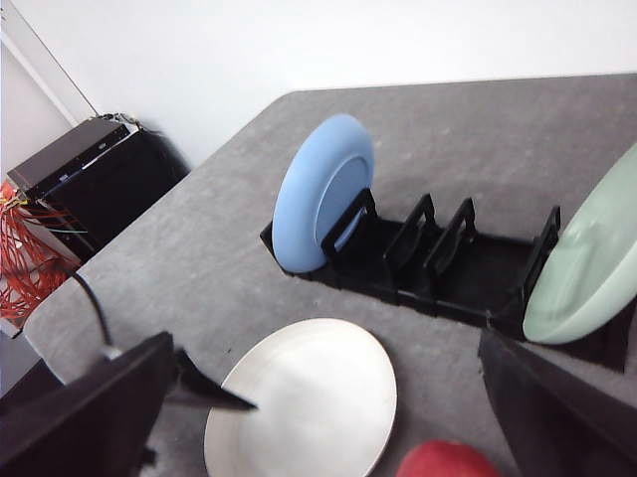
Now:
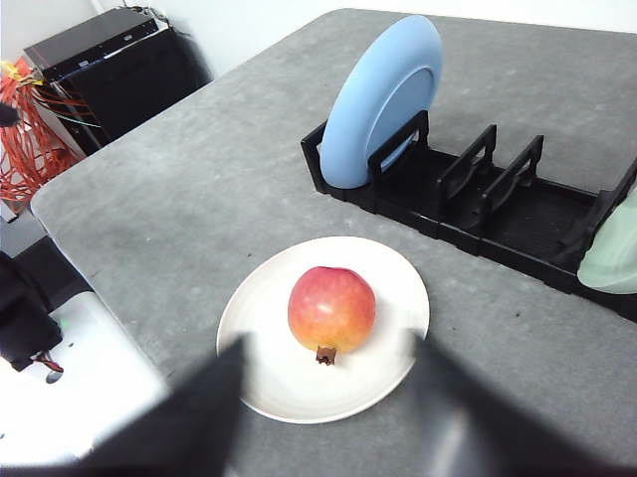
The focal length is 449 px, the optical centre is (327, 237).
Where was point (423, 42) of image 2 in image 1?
[348, 136]
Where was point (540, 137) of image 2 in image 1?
[469, 200]
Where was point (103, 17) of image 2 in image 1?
[77, 129]
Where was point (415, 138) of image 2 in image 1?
[365, 212]
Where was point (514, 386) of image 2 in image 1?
[483, 445]
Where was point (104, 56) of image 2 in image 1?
[81, 167]
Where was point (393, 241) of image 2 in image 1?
[359, 315]
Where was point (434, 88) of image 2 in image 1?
[370, 168]
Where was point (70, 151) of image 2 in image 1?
[63, 259]
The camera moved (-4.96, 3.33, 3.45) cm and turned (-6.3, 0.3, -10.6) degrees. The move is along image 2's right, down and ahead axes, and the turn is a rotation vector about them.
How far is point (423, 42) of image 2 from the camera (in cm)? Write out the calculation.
Match in image 1: (348, 136)
Lens distortion: small
Corrected for the turn = (348, 136) rotated by (6.3, -0.3, 10.6) degrees = (370, 89)
Shift in x = 370 - 423 = -53 px
Pixels from centre = 370 - 327 = 43 px
Depth = (focal length × move right - pixels from centre × move ahead) / shift = (449 × (-4.96) - 43 × 3.45) / (-53) = (-2227.04 - 148.35) / (-53) = -2375.39 / (-53) = 44.8 cm
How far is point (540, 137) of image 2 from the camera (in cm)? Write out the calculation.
Match in image 1: (469, 200)
Lens distortion: small
Corrected for the turn = (469, 200) rotated by (6.3, -0.3, 10.6) degrees = (477, 177)
Shift in x = 477 - 540 = -63 px
Pixels from centre = 477 - 327 = 150 px
Depth = (focal length × move right - pixels from centre × move ahead) / shift = (449 × (-4.96) - 150 × 3.45) / (-63) = (-2227.04 - 517.5) / (-63) = -2744.54 / (-63) = 43.6 cm
